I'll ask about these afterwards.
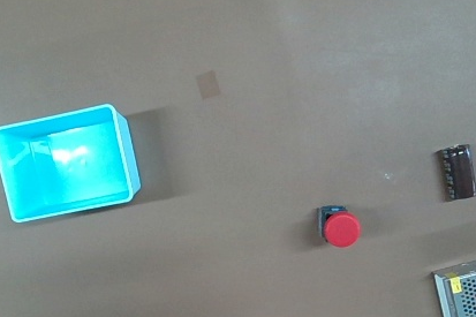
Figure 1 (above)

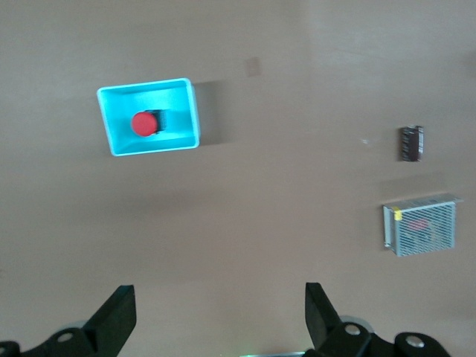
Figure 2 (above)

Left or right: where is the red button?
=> left
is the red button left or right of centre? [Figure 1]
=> right
